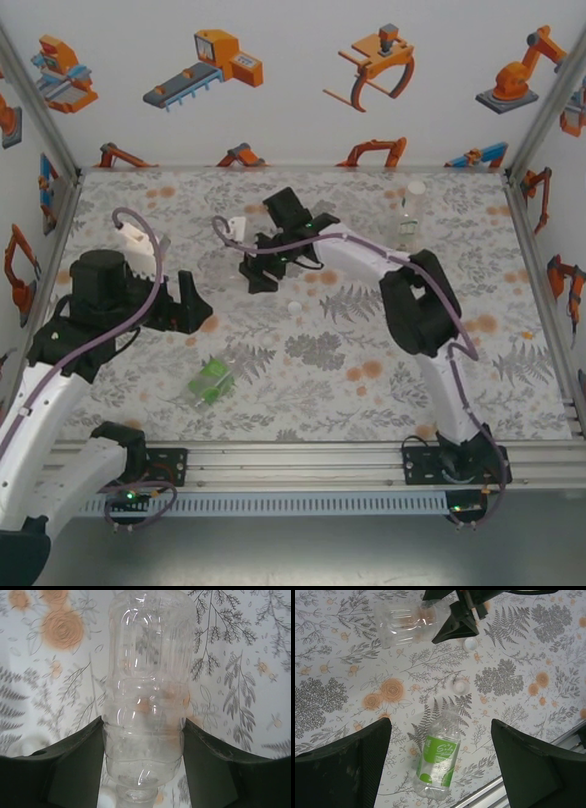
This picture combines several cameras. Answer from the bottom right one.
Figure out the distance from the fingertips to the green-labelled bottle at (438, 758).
6.3 in in a straight line.
